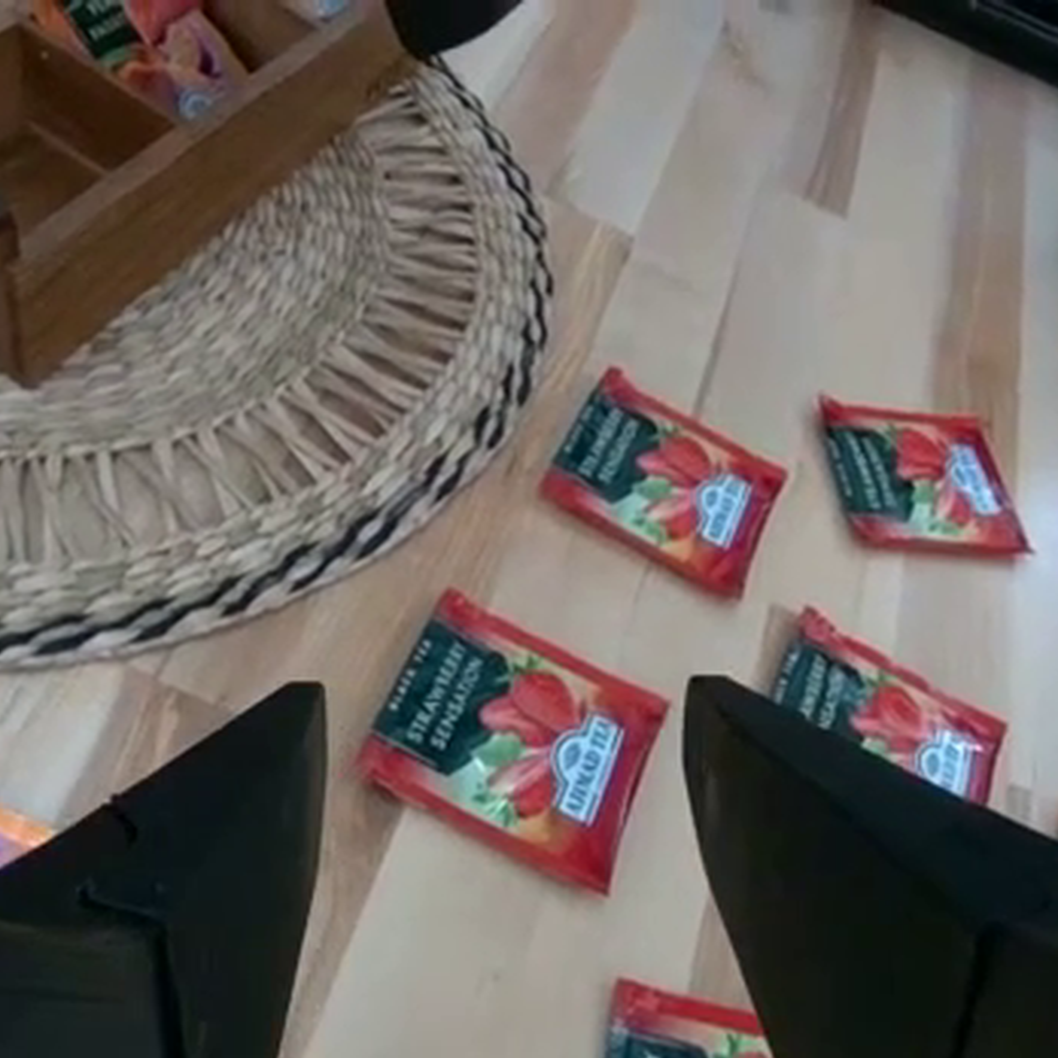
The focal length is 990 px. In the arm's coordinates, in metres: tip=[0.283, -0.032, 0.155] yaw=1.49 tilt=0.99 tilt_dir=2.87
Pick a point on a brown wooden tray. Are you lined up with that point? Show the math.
Brown wooden tray: pixel (53, 153)
Where the gripper would land if lowered vertically: (281, 1006)
Offset right in the picture ≈ -0.105 m
Offset up in the picture ≈ 0.259 m
Picture right, in the arm's axes = (cos(yaw), sin(yaw)) = (cos(1.49), sin(1.49)) = (0.081, 0.997)
Picture up, in the arm's axes = (-sin(yaw), cos(yaw)) = (-0.997, 0.081)
Move = offset right × picture right + offset up × picture up = -0.105 × (0.081, 0.997) + 0.259 × (-0.997, 0.081) = (-0.267, -0.084) m
New position = tip + move = (0.283, -0.032) + (-0.267, -0.084) = (0.016, -0.116) m
Length of the move = √((-0.267)² + (-0.084)²) = 0.280 m
Lined up (within 0.02 m)? 0.280 ≥ 0.02, so no
